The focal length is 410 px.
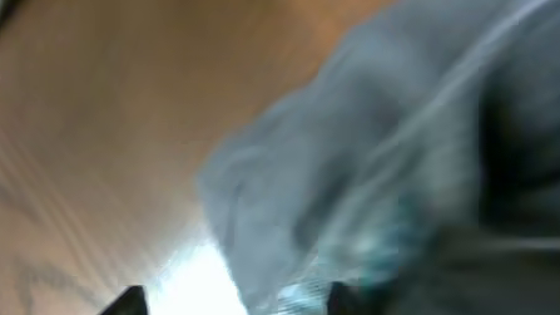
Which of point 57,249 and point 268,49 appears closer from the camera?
point 268,49

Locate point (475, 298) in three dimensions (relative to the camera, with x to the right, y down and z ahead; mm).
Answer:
(77, 56, 168)

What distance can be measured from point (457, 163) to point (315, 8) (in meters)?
0.09

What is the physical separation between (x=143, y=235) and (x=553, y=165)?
0.19 metres

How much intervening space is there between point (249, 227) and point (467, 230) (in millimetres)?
91

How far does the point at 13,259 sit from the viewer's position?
237mm

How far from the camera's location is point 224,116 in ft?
0.67

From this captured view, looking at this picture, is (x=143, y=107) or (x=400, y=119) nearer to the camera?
(x=400, y=119)

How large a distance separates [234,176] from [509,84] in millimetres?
120

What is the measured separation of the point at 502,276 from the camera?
0.547 feet

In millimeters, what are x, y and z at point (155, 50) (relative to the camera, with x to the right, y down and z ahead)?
(-67, -57, 214)

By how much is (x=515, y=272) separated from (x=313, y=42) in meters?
0.13

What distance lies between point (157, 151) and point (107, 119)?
3.8 cm

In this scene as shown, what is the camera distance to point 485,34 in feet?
0.57

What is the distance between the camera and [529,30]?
0.17 metres

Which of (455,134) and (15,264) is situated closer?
(455,134)

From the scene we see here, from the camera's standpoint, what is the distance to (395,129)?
6.95 inches

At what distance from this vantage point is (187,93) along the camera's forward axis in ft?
0.69

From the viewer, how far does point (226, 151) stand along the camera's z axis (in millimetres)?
200

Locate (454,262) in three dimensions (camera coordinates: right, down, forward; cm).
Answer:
(6.9, 4.2, 16.9)

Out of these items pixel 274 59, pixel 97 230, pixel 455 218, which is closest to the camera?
pixel 455 218

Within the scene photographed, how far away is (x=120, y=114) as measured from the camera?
0.22 metres

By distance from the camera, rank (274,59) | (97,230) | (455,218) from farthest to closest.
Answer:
(97,230) > (274,59) > (455,218)
